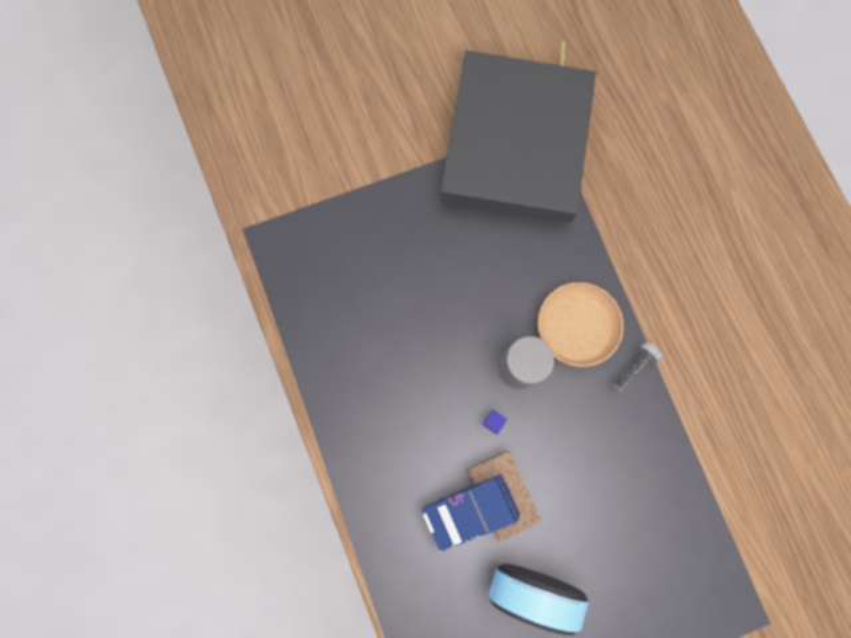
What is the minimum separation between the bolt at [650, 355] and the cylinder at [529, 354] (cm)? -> 7 cm.
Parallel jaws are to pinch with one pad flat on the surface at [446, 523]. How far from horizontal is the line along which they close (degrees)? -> 64°.
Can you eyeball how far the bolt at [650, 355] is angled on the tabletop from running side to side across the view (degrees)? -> 44°.
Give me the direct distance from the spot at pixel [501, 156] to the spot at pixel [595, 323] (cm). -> 20 cm.
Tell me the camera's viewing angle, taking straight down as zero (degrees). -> 10°.
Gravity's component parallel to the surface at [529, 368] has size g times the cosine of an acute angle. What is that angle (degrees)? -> 90°.
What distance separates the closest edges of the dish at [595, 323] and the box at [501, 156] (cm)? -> 7 cm.
